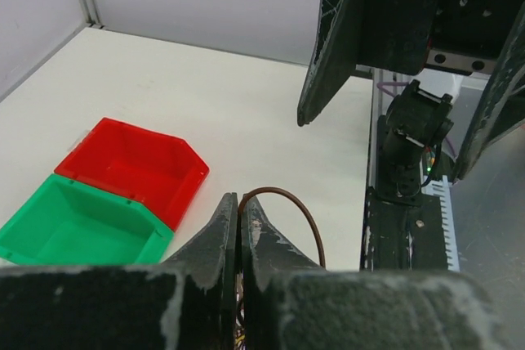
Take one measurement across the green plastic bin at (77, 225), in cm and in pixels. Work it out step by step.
Physical size ≈ 18.1 cm
Edge pixels: (10, 219), (161, 220)
Size in the image = √((161 − 10)² + (220 − 219)²) = 151 px
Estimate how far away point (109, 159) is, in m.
0.58
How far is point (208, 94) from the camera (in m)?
0.71
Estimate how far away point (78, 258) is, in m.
0.48
